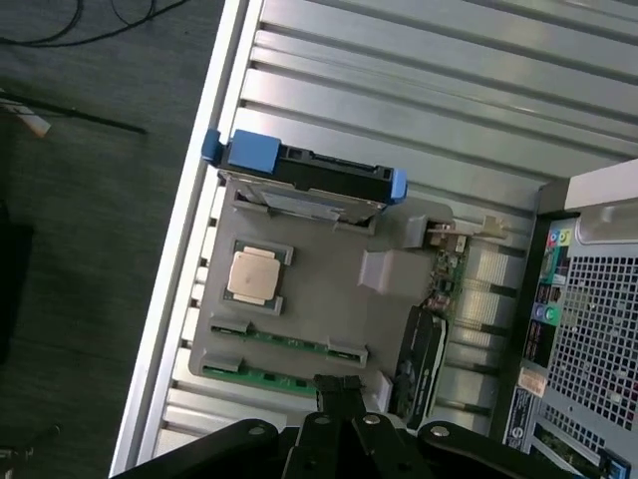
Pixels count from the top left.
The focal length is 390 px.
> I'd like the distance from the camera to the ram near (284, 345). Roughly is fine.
355 mm
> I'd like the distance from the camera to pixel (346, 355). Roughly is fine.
352 mm
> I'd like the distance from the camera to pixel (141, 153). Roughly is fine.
1211 mm
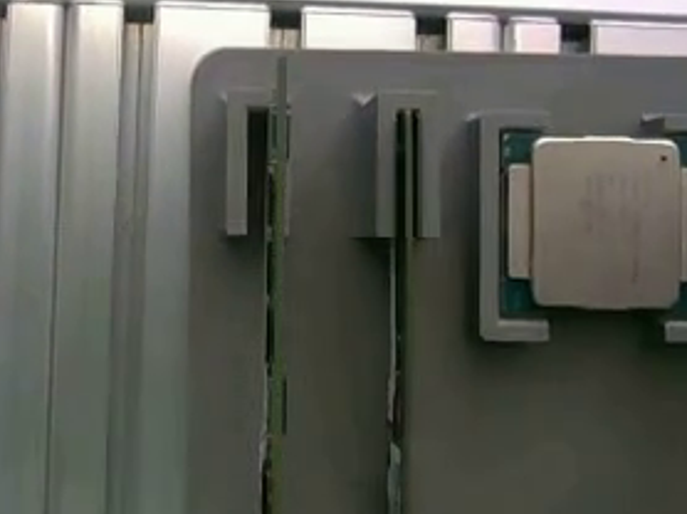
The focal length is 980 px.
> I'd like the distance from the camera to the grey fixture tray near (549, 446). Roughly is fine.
264 mm
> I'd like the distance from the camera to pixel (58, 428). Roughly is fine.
254 mm
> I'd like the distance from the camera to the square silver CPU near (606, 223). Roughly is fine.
252 mm
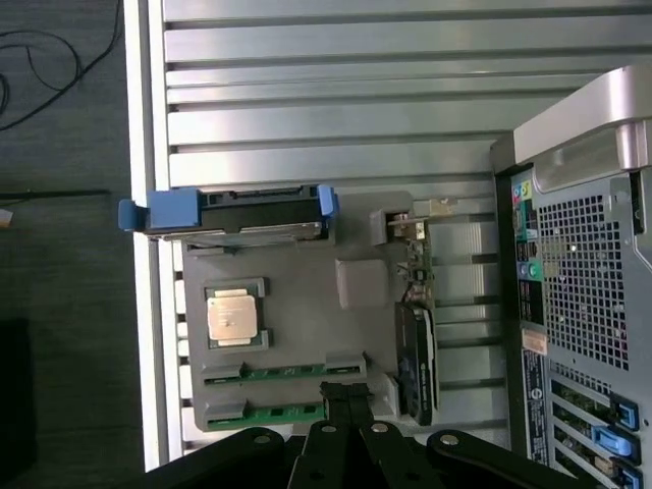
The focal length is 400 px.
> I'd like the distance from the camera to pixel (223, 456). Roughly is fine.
90 mm
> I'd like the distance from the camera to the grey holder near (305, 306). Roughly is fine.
370 mm
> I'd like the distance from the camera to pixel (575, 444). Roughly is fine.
322 mm
